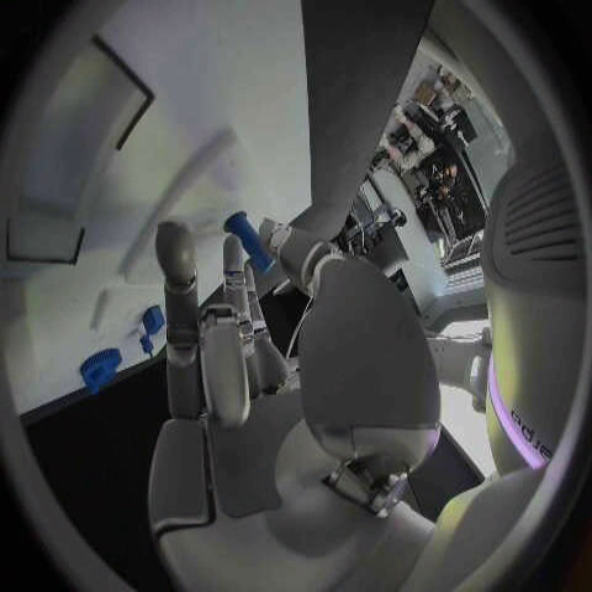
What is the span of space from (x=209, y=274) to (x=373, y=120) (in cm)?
23.7

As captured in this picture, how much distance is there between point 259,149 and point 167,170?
60mm

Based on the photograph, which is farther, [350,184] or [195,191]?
[350,184]

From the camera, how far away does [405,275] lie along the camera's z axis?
259.8 centimetres

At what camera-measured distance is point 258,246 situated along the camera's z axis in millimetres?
128

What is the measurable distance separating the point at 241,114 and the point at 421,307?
3611mm

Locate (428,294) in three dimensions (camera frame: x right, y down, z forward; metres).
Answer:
(2.623, -0.014, 2.575)

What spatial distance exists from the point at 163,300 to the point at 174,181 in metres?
0.12

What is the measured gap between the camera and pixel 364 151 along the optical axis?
0.18 m

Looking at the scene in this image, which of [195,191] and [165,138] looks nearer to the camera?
[165,138]

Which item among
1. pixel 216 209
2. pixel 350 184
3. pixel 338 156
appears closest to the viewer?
pixel 216 209

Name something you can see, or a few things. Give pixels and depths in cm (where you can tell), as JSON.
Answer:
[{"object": "gear", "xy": [102, 368]}, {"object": "small blue peg", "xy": [152, 321], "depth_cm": 13.2}]

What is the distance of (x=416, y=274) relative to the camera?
2.56 meters

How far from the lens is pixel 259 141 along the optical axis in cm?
8.8

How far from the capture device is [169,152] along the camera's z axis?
5.5 cm

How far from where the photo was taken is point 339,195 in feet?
0.90

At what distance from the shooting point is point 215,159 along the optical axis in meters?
0.08

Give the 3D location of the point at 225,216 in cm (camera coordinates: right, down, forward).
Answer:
(-5.4, -5.0, 12.1)
